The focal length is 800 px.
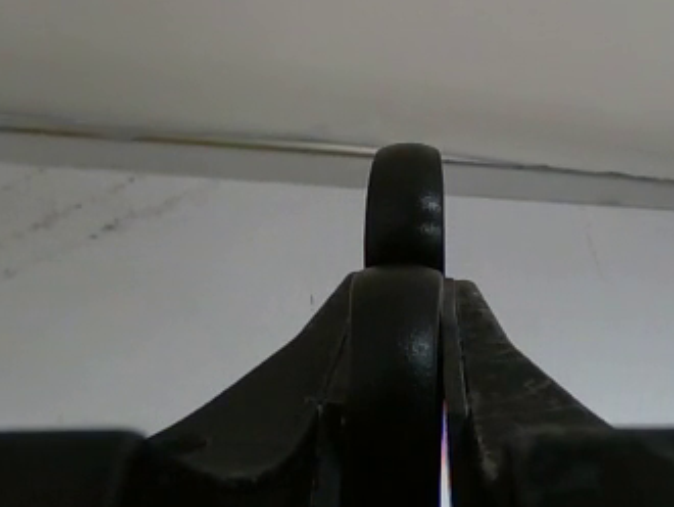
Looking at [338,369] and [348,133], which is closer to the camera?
[338,369]

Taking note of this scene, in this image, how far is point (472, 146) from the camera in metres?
0.43

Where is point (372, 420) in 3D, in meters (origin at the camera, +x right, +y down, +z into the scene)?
(0.005, 0.020, 0.096)

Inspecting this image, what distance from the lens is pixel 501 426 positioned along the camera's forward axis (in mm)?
79

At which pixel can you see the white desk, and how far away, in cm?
[33,297], 35.9 cm

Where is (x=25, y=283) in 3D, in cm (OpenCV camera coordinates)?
(-13.1, 1.2, 36.1)

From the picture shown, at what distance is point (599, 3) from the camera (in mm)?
328

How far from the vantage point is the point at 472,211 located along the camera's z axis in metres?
0.41

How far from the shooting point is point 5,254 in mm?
366

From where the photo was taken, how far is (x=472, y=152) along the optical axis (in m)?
0.43

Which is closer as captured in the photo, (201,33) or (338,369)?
(338,369)

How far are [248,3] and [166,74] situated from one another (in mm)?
64

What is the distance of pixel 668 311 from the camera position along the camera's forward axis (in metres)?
0.39

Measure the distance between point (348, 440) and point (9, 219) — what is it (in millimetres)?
318

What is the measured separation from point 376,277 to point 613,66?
0.30 meters

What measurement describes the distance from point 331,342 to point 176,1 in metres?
0.27

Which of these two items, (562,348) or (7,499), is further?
(562,348)

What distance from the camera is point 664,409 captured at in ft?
1.21
